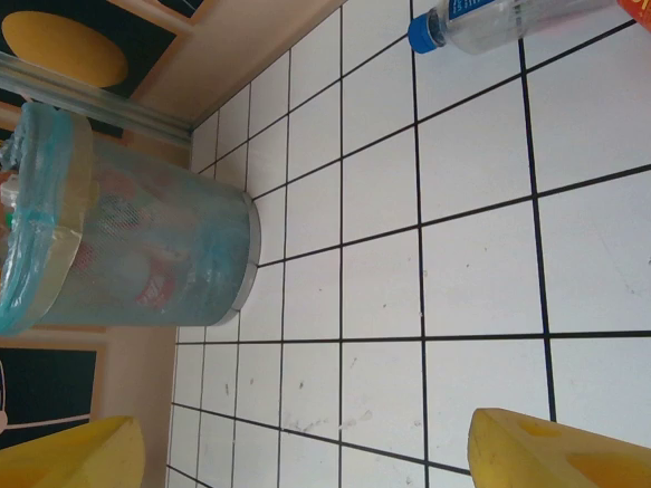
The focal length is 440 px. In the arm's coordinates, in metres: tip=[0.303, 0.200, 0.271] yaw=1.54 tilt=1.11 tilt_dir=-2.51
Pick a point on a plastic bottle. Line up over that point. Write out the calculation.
Plastic bottle: at (478, 25)
Spot straight below the gripper: right of the picture
Error right in the picture ≈ -0.035 m
Error up in the picture ≈ 0.283 m
Picture right, in the arm's axes = (cos(yaw), sin(yaw)) = (cos(1.54), sin(1.54)) = (0.031, 1.000)
Picture up, in the arm's axes = (-sin(yaw), cos(yaw)) = (-1.000, 0.031)
Move = error right × picture right + error up × picture up = -0.035 × (0.031, 1.000) + 0.283 × (-1.000, 0.031) = (-0.284, -0.026) m
New position = tip + move = (0.303, 0.200) + (-0.284, -0.026) = (0.019, 0.174) m
Length of the move = √((-0.284)² + (-0.026)²) = 0.285 m
Lined up already (within 0.02 m)? 0.285 ≥ 0.02, so no
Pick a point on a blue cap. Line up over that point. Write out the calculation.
Blue cap: at (419, 30)
Spot straight below the gripper: right of the picture
Error right in the picture ≈ -0.081 m
Error up in the picture ≈ 0.316 m
Picture right, in the arm's axes = (cos(yaw), sin(yaw)) = (cos(1.54), sin(1.54)) = (0.031, 1.000)
Picture up, in the arm's axes = (-sin(yaw), cos(yaw)) = (-1.000, 0.031)
Move = error right × picture right + error up × picture up = -0.081 × (0.031, 1.000) + 0.316 × (-1.000, 0.031) = (-0.319, -0.071) m
New position = tip + move = (0.303, 0.200) + (-0.319, -0.071) = (-0.016, 0.129) m
Length of the move = √((-0.319)² + (-0.071)²) = 0.327 m
Lined up already (within 0.02 m)? 0.327 ≥ 0.02, so no
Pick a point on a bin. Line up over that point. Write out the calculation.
Bin: at (126, 239)
Spot straight below the gripper: right of the picture
Error right in the picture ≈ -0.380 m
Error up in the picture ≈ 0.192 m
Picture right, in the arm's axes = (cos(yaw), sin(yaw)) = (cos(1.54), sin(1.54)) = (0.031, 1.000)
Picture up, in the arm's axes = (-sin(yaw), cos(yaw)) = (-1.000, 0.031)
Move = error right × picture right + error up × picture up = -0.380 × (0.031, 1.000) + 0.192 × (-1.000, 0.031) = (-0.204, -0.374) m
New position = tip + move = (0.303, 0.200) + (-0.204, -0.374) = (0.099, -0.174) m
Length of the move = √((-0.204)² + (-0.374)²) = 0.426 m
Lined up already (within 0.02 m)? 0.426 ≥ 0.02, so no
